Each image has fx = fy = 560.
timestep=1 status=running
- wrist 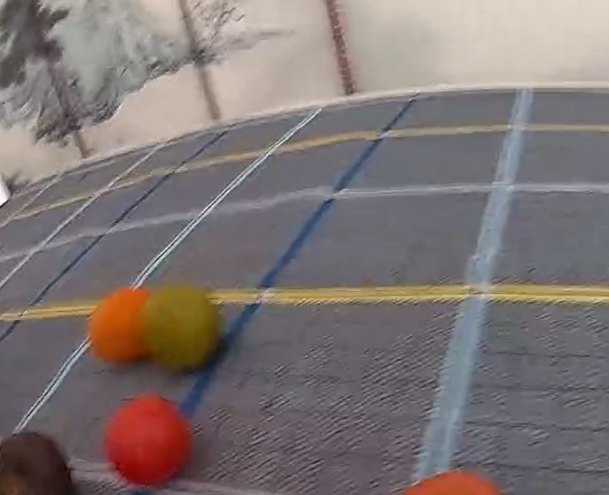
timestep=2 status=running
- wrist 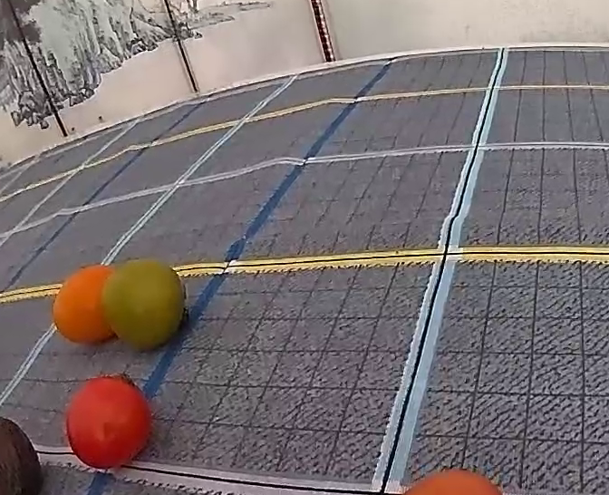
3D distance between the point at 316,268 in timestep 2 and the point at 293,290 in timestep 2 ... 1.5 cm.
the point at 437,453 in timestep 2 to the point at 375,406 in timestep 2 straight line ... 2.7 cm.
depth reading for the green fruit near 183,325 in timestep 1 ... 22.4 cm.
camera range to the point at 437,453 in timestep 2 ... 14.1 cm.
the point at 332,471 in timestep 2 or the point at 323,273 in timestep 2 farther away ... The point at 323,273 in timestep 2.
